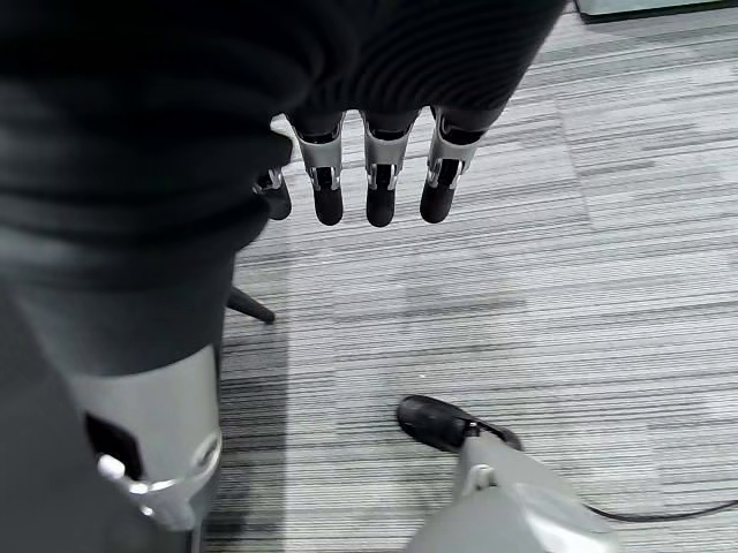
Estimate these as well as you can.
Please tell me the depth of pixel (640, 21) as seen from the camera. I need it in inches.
27.9
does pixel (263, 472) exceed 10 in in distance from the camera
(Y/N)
Y
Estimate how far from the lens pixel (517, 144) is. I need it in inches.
26.8
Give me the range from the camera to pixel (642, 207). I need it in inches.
23.9
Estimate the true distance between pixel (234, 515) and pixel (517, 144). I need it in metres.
0.807
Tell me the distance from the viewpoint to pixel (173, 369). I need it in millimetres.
67
